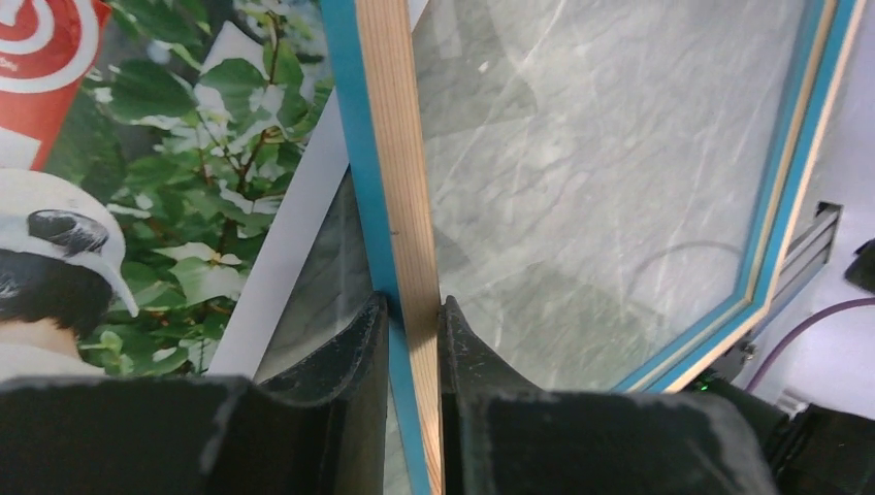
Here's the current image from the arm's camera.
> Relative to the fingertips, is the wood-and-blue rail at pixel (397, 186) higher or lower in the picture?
higher
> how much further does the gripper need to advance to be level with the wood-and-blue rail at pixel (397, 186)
1.2 cm
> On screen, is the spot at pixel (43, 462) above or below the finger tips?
below
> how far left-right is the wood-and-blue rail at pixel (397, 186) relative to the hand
left by 0.5 cm
